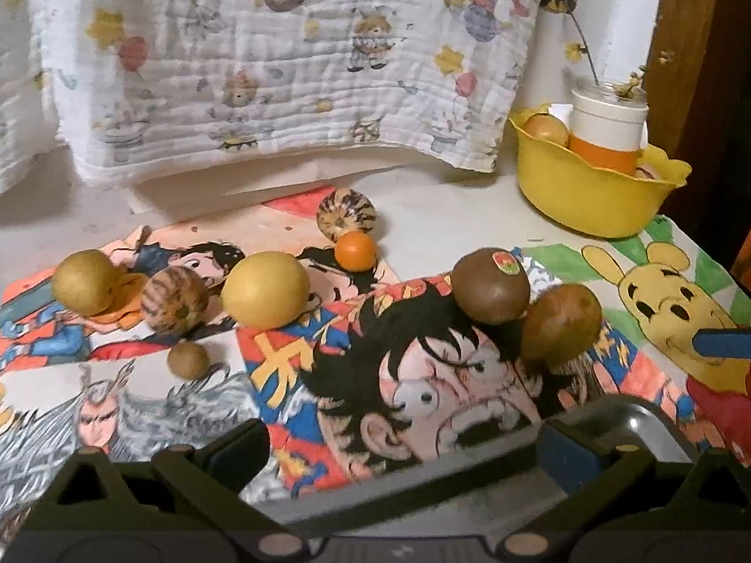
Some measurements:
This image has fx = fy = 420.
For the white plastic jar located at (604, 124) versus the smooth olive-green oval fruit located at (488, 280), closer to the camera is the smooth olive-green oval fruit.
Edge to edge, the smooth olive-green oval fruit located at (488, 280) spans 2.2in.
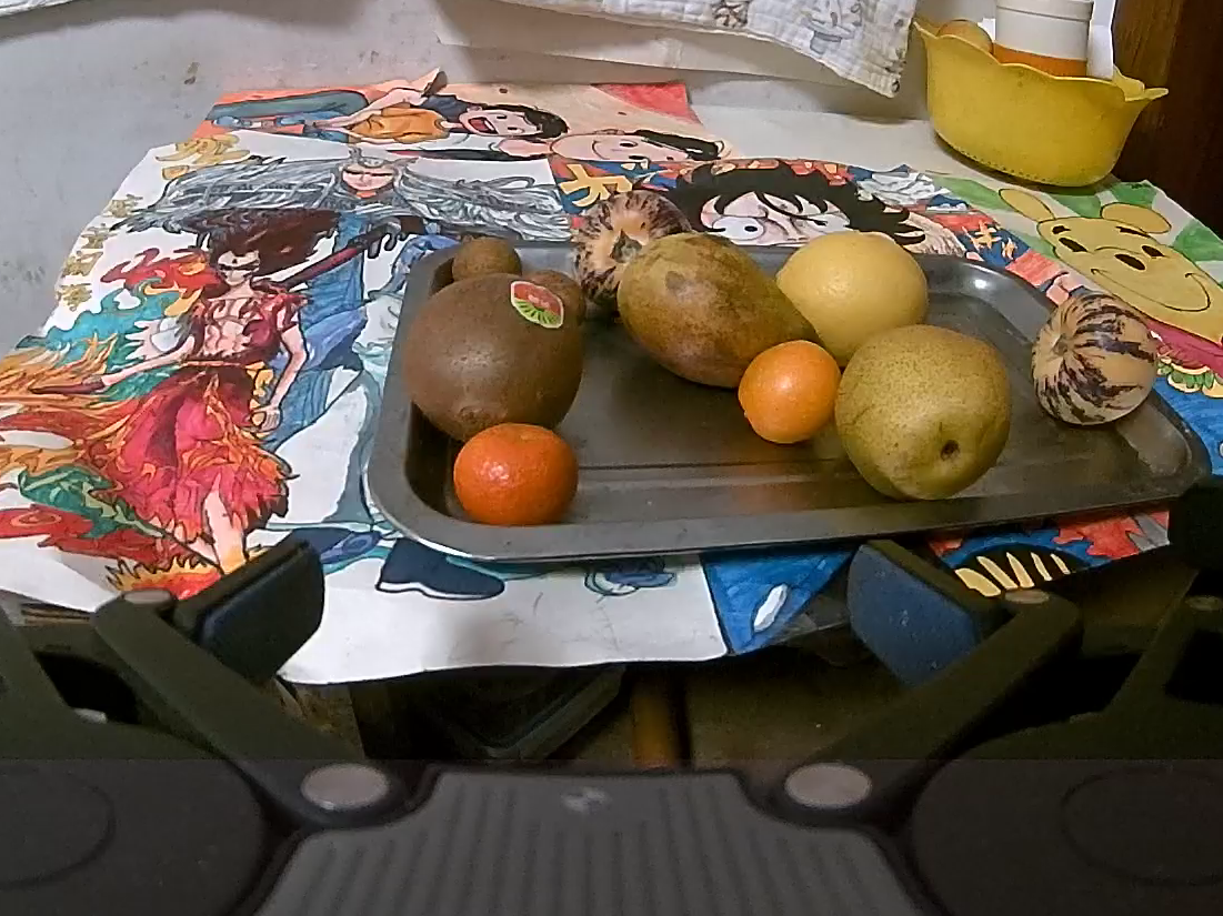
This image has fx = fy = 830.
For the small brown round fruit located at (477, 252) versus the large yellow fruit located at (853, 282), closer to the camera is the large yellow fruit.
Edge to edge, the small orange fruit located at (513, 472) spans 1.3in.
